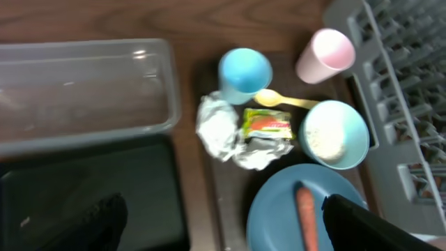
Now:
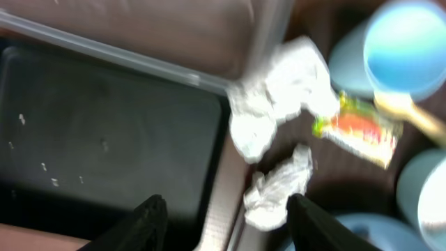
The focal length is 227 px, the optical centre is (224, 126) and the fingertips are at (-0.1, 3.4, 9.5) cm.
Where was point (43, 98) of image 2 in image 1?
[40, 197]
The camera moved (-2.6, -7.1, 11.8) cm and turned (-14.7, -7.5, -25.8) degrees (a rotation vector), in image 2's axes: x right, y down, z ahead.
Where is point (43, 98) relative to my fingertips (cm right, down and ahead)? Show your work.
In image 1: (40, 197)
Lens distortion: small
Without the rotation = (40, 197) rotated by (14.7, 7.5, 25.8) degrees = (85, 63)
Disparity in x = 85 - 43 = 42 px
Pixels from centre = 85 - 224 = -139 px
Depth = (focal length × move right - pixels from centre × move ahead) / disparity = (227 × (-2.6) - (-139) × 11.8) / 42 = (-590.2 - (-1640.2)) / 42 = 1050 / 42 = 25.0 cm
Right of the camera ≈ -20.2 cm
Down from the camera ≈ -3.1 cm
Offset = (right, down, depth) - fingertips = (-20.2, -3.1, 25.0) - (-0.1, 3.4, 9.5) = (-20.1, -6.5, 15.5) cm
Between the fingers? no
